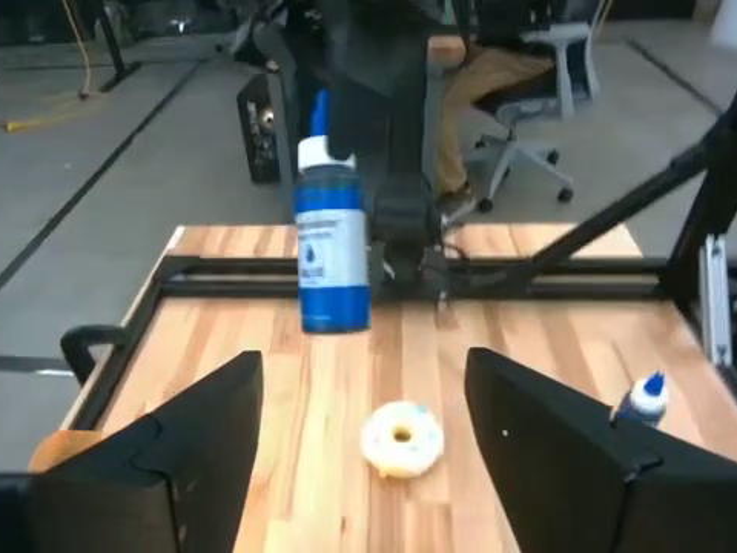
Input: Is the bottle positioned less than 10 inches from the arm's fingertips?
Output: Yes
